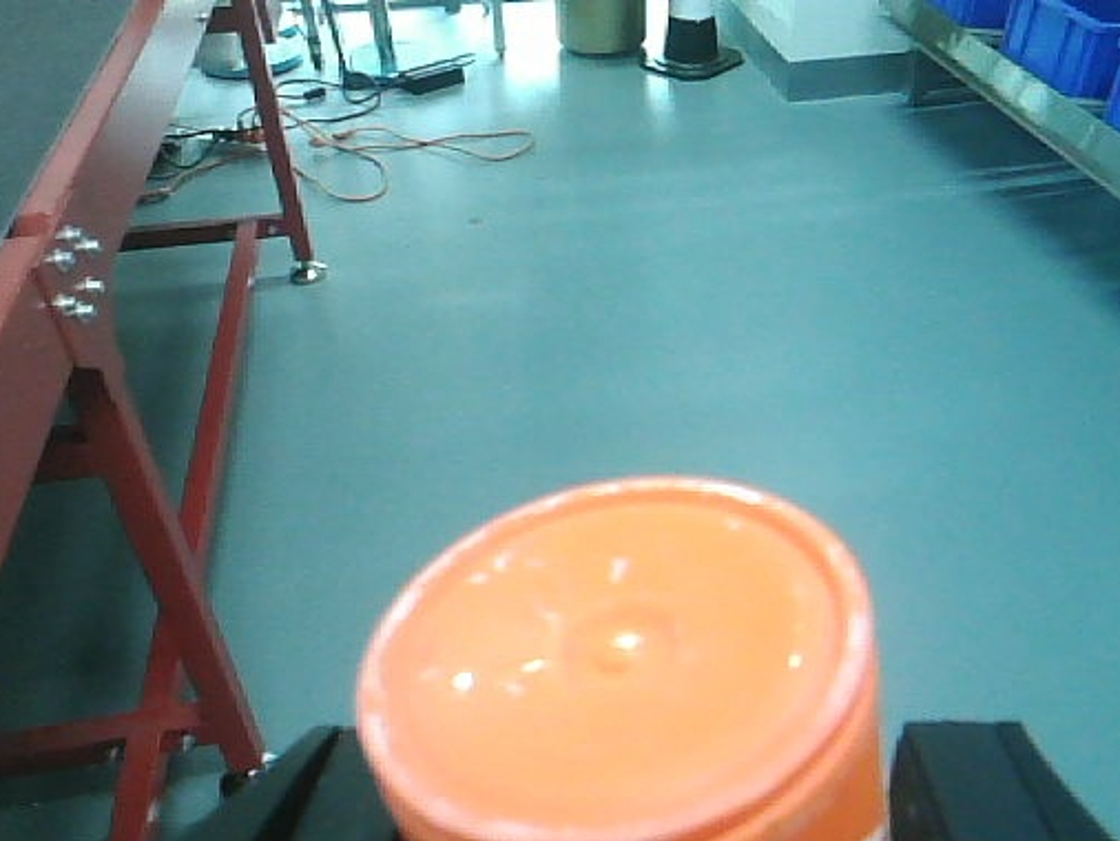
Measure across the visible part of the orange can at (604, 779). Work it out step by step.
Physical size ≈ 4.4 cm
Edges: (383, 794), (885, 762)
Size in the image = √((885 - 383)² + (794 - 762)²) = 503 px
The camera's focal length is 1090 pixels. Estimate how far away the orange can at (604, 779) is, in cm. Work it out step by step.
Distance = focal length · physical size / size in the image = 1090 · 4.4 / 503 = 9.5 cm
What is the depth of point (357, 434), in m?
1.92
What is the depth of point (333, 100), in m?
2.99
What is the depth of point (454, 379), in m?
2.03
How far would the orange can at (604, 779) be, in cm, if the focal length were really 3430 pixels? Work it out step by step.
Distance = focal length · physical size / size in the image = 3430 · 4.4 / 503 = 30.0 cm
